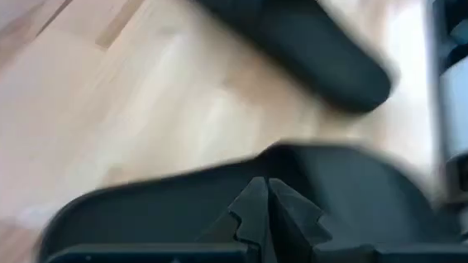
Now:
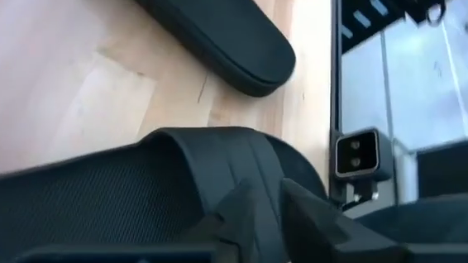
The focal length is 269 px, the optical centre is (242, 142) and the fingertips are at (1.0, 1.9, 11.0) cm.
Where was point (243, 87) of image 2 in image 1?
[344, 105]
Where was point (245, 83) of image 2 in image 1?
[346, 102]
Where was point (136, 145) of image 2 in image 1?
[255, 157]
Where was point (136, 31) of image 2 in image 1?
[248, 66]
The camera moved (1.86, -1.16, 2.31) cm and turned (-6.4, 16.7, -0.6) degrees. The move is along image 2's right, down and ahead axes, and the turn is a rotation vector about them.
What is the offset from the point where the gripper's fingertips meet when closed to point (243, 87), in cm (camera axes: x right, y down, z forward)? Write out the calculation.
In image 1: (344, 105)
Lens distortion: small
With the camera's turn undone = (344, 105) rotated by (6.4, -16.7, 0.6) degrees = (263, 78)
Shift in x = 263 - 243 = 20 px
Pixels from centre = 263 - 242 = 21 px
Depth = (focal length * move right - pixels from centre * move ahead) / shift = (269 * 1.86 - 21 * 2.31) / 20 = (500.34 - 48.51) / 20 = 451.83 / 20 = 22.6 cm
Right of the camera = (x - centre x) * depth / focal length = (243 - 242) * 22.6 / 269 = 0.1 cm
Down from the camera = (y - centre y) * depth / focal length = (87 - 142) * 22.6 / 269 = -4.6 cm
Offset = (right, down, depth) - fingertips = (0.1, -4.6, 22.6) - (1.0, 1.9, 11.0) = (-0.9, -6.5, 11.6) cm
Between the fingers? no
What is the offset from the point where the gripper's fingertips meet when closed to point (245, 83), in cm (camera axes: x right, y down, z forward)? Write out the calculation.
In image 1: (346, 102)
Lens distortion: small
With the camera's turn undone = (346, 102) rotated by (6.4, -16.7, 0.6) degrees = (265, 75)
Shift in x = 265 - 245 = 20 px
Pixels from centre = 265 - 242 = 23 px
Depth = (focal length * move right - pixels from centre * move ahead) / shift = (269 * 1.86 - 23 * 2.31) / 20 = (500.34 - 53.13) / 20 = 447.21 / 20 = 22.4 cm
Right of the camera = (x - centre x) * depth / focal length = (245 - 242) * 22.4 / 269 = 0.2 cm
Down from the camera = (y - centre y) * depth / focal length = (83 - 142) * 22.4 / 269 = -4.9 cm
Offset = (right, down, depth) - fingertips = (0.2, -4.9, 22.4) - (1.0, 1.9, 11.0) = (-0.8, -6.8, 11.4) cm
Between the fingers? no
